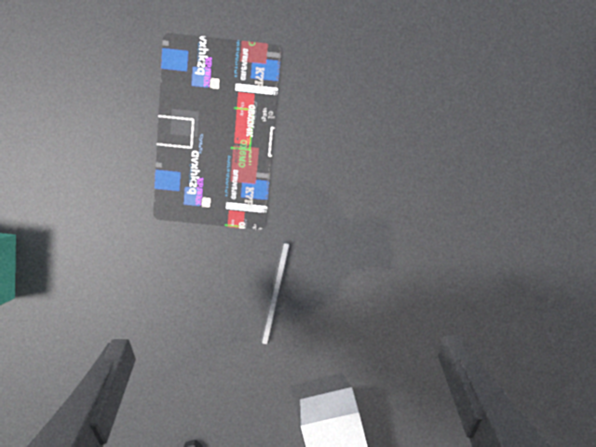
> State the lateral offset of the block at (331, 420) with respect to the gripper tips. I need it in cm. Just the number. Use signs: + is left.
-1.9
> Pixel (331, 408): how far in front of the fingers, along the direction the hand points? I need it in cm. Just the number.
1.9
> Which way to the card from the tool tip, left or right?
left
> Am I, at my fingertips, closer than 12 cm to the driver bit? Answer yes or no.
Yes.
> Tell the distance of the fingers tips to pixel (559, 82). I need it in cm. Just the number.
17.4
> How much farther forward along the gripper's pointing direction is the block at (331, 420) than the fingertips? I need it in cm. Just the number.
1.2
